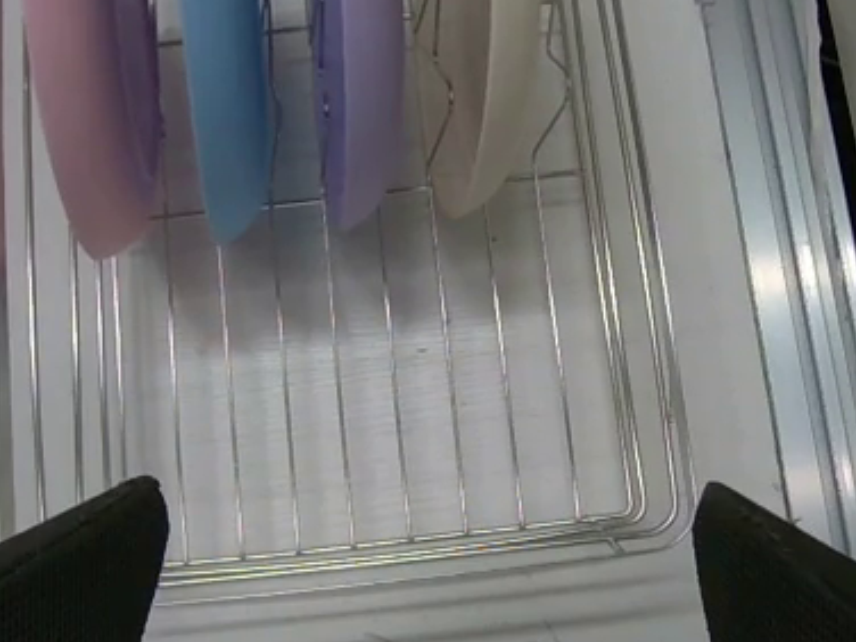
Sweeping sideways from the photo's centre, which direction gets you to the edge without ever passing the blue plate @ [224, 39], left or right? Right.
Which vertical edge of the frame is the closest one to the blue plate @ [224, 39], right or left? Left.
